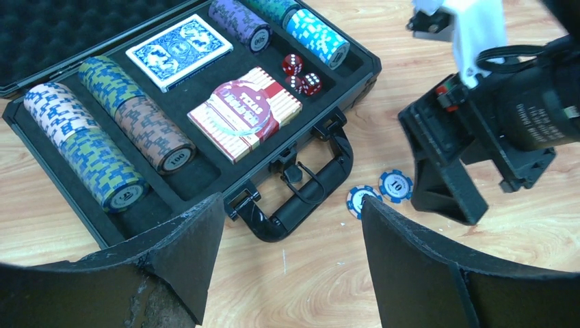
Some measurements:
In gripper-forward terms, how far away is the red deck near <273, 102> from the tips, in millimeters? Roughly 148 mm.
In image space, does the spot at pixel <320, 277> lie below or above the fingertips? Below.
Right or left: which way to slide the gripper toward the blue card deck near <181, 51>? Left.
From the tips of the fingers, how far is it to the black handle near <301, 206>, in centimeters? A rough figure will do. Roughly 14 cm.
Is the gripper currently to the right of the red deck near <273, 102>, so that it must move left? Yep.
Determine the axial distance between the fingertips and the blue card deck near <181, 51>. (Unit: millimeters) Roughly 207 mm.
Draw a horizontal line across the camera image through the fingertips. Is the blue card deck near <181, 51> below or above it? Above.
